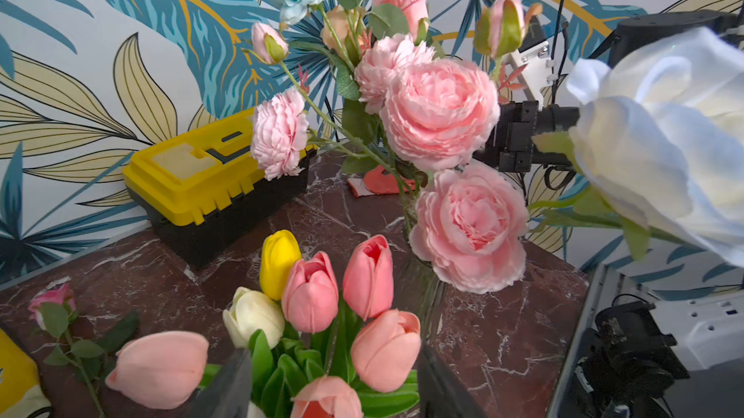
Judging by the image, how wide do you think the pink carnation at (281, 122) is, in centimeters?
4.5 centimeters

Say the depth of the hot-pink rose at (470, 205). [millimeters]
187 millimeters

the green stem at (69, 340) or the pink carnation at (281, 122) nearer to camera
the pink carnation

